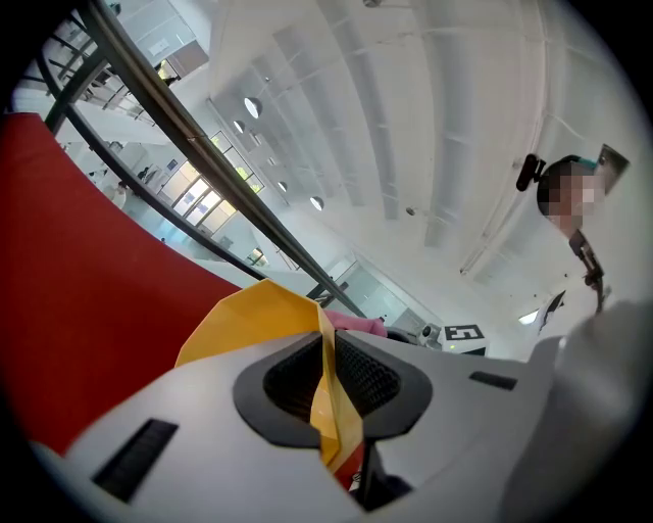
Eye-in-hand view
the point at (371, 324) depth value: 20.0 centimeters
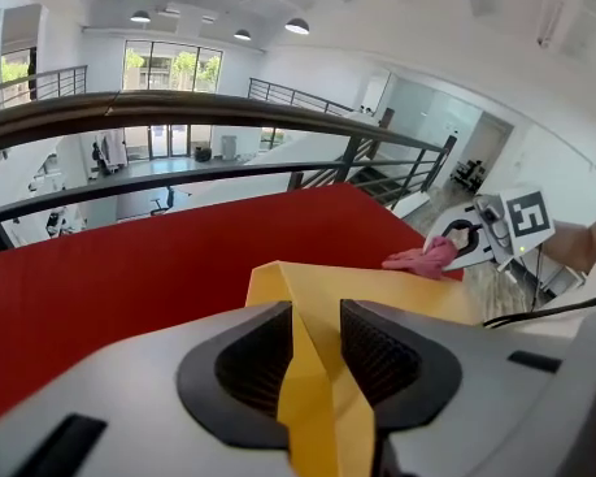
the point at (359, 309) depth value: 9.2 centimeters
